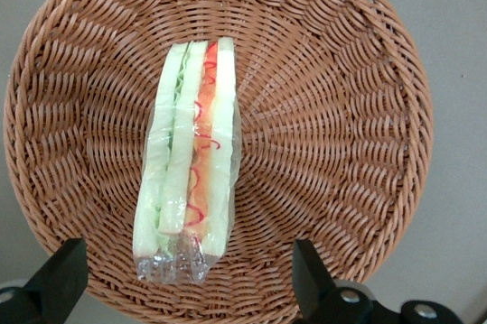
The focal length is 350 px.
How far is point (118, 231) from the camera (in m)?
0.295
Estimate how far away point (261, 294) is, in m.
0.275
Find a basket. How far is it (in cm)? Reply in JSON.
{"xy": [333, 75], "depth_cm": 26.6}
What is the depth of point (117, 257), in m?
0.284
